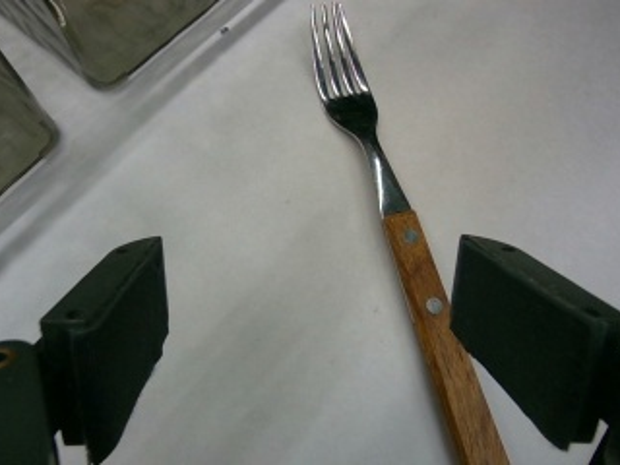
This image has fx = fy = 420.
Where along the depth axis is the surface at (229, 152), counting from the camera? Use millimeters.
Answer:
About 182 millimeters.
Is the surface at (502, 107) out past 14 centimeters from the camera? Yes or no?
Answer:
yes
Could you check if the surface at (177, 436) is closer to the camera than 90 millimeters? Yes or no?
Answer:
no
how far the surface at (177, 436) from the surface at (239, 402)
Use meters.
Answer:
Somewhere around 0.024 meters.
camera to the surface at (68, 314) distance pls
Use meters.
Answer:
0.063 meters or so.
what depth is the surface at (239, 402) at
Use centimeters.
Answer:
Estimated at 14.7 centimeters.
